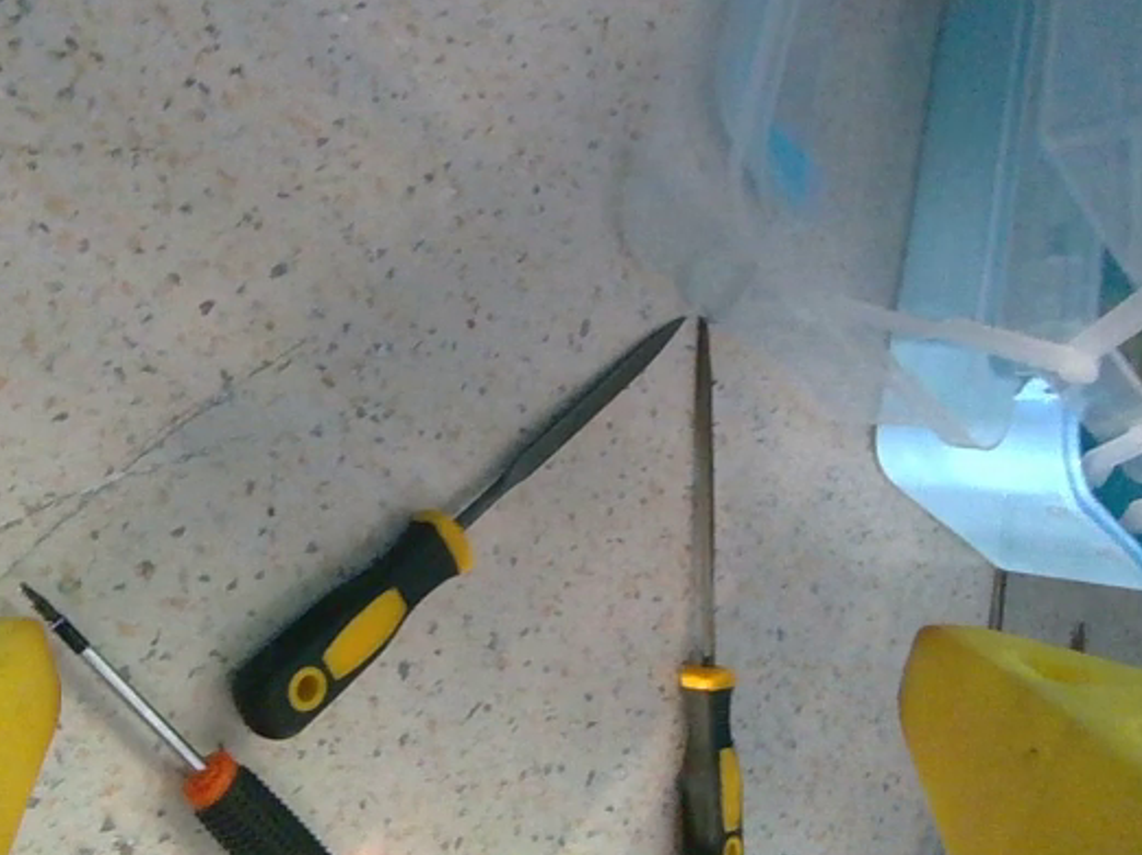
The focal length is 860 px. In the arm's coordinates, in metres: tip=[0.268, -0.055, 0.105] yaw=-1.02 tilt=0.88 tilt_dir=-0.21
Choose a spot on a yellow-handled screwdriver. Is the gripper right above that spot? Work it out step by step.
Yellow-handled screwdriver: at (357, 633)
Spot straight below the gripper: (164, 575)
Gap right in the image ~ 0.036 m
Gap up in the image ~ -0.013 m
Image right, in the arm's axes = (cos(yaw), sin(yaw)) = (cos(-1.02), sin(-1.02)) = (0.523, -0.852)
Image up, in the arm's axes = (-sin(yaw), cos(yaw)) = (0.852, 0.523)
Move = gap right * image right + gap up * image up = 0.036 * (0.523, -0.852) + (-0.013) * (0.852, 0.523) = (0.008, -0.037) m
New position = tip + move = (0.268, -0.055) + (0.008, -0.037) = (0.276, -0.092) m
Length of the move = sqrt(0.008**2 + (-0.037)**2) = 0.038 m
Lined up (within 0.02 m)? 0.038 >= 0.02, so no
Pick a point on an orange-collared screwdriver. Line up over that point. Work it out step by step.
Orange-collared screwdriver: at (235, 818)
Spot straight below the gripper: (164, 575)
Gap right in the image ~ 0.012 m
Gap up in the image ~ -0.045 m
Image right, in the arm's axes = (cos(yaw), sin(yaw)) = (cos(-1.02), sin(-1.02)) = (0.523, -0.852)
Image up, in the arm's axes = (-sin(yaw), cos(yaw)) = (0.852, 0.523)
Move = gap right * image right + gap up * image up = 0.012 * (0.523, -0.852) + (-0.045) * (0.852, 0.523) = (-0.032, -0.034) m
New position = tip + move = (0.268, -0.055) + (-0.032, -0.034) = (0.236, -0.089) m
Length of the move = sqrt((-0.032)**2 + (-0.034)**2) = 0.047 m
Already lined up (within 0.02 m)? 0.047 >= 0.02, so no
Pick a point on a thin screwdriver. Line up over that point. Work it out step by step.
Thin screwdriver: at (709, 777)
Spot straight below the gripper: (164, 575)
Gap right in the image ~ 0.157 m
Gap up in the image ~ -0.068 m
Image right, in the arm's axes = (cos(yaw), sin(yaw)) = (cos(-1.02), sin(-1.02)) = (0.523, -0.852)
Image up, in the arm's axes = (-sin(yaw), cos(yaw)) = (0.852, 0.523)
Move = gap right * image right + gap up * image up = 0.157 * (0.523, -0.852) + (-0.068) * (0.852, 0.523) = (0.024, -0.169) m
New position = tip + move = (0.268, -0.055) + (0.024, -0.169) = (0.292, -0.224) m
Length of the move = sqrt(0.024**2 + (-0.169)**2) = 0.171 m
Already lined up (within 0.02 m)? 0.171 >= 0.02, so no
